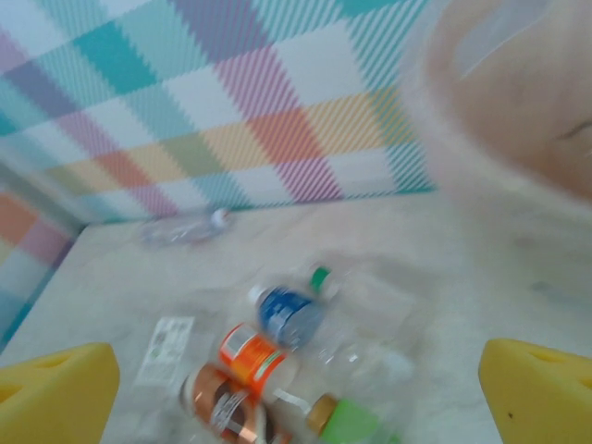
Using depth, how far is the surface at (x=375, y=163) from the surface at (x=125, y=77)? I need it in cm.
36.7
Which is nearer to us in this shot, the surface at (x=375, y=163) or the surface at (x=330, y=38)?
surface at (x=330, y=38)
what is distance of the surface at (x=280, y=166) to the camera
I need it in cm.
57.1
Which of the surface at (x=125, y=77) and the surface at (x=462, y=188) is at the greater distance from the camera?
surface at (x=125, y=77)
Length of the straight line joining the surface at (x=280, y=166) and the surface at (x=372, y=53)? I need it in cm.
23.0
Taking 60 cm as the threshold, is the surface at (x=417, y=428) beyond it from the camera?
Nope.
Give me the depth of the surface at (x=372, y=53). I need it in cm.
39.0
